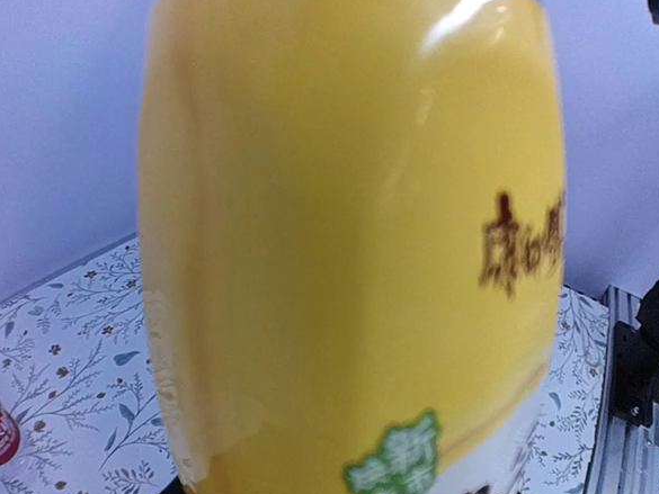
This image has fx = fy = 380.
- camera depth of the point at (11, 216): 0.412 m.
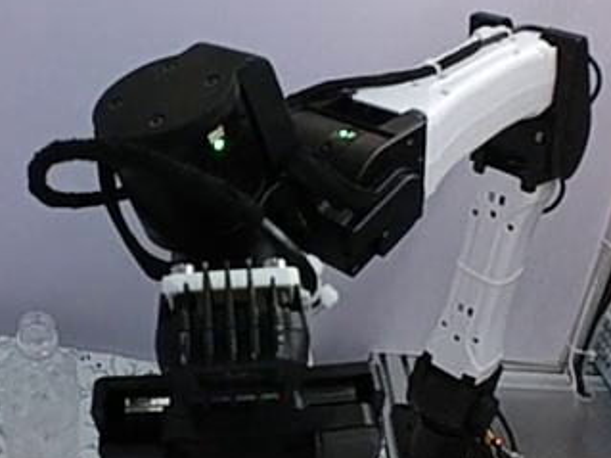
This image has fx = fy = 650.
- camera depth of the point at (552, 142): 0.473 m.
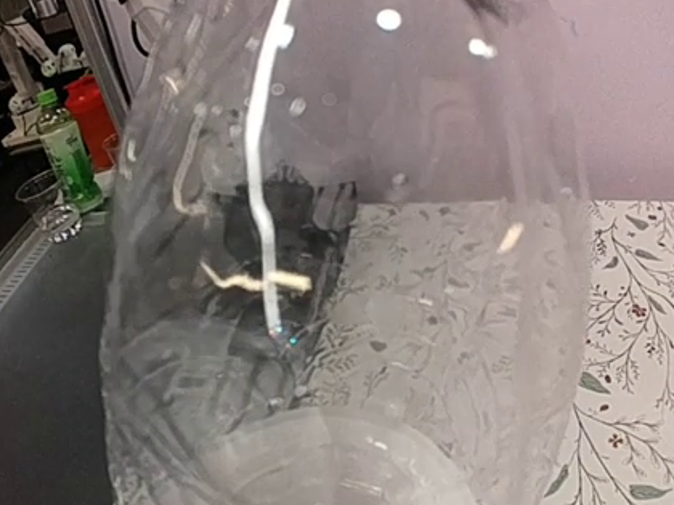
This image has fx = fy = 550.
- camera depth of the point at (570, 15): 0.549 m.
